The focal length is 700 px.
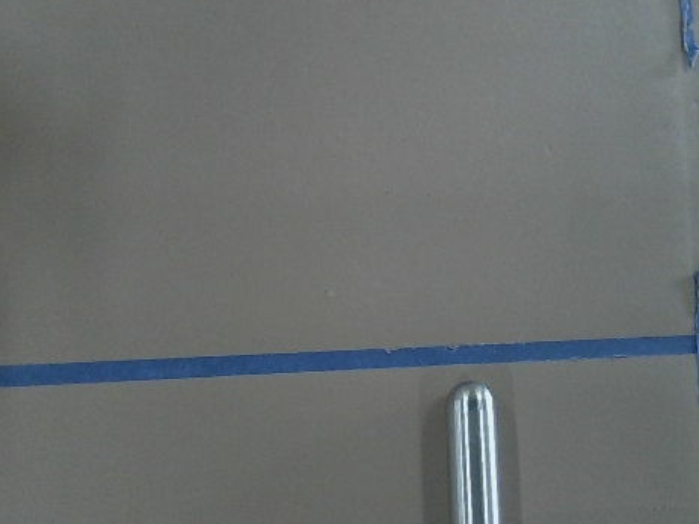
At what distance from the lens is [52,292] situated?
33.6 cm

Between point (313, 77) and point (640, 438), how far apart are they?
0.247 m

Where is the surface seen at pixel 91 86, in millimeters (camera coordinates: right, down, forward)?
(-124, -84, 347)

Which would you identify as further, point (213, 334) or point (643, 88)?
point (643, 88)

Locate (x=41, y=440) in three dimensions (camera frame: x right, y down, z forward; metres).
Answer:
(-0.142, 0.082, 0.329)

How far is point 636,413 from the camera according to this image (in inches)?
13.77

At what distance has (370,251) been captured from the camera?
1.144ft

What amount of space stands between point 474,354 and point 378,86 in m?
0.143

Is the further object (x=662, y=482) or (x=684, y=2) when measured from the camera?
(x=684, y=2)

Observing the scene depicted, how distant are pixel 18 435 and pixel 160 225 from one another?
116 millimetres

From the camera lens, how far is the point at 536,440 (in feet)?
1.132

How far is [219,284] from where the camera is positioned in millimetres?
342

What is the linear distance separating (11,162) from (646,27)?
0.328 m

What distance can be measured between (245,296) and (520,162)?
0.154 metres

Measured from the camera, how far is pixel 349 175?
35.2 centimetres

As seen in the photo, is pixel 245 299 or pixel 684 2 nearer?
pixel 245 299

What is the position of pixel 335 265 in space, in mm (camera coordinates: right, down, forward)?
(-7, 2, 347)

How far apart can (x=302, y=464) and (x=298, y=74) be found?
0.191m

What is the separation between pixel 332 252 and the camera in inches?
13.67

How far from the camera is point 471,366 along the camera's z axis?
0.347 m

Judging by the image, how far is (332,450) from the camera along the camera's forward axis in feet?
1.108
